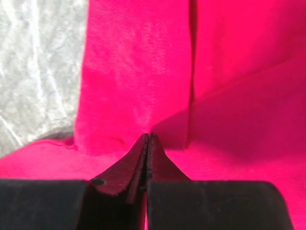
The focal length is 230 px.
Operator: depth check: the crimson t-shirt at (247, 58) beyond the surface at (153, 136)? (yes/no)
Robot: no
Operator: Determine the additional camera distance of the surface at (73, 83) over the surface at (305, 190).
Robot: 6.1cm
Operator: How far away does the surface at (298, 116) sit from the point where this was shot?
Robot: 10.7cm
Operator: The crimson t-shirt at (247, 58) to the surface at (298, 116), how far?
Robot: 3.6cm
Operator: Depth estimate for the surface at (123, 79), please.
Robot: 14.5cm
Operator: Can you tell how far the surface at (77, 121) is from the camera?
Robot: 16.7cm
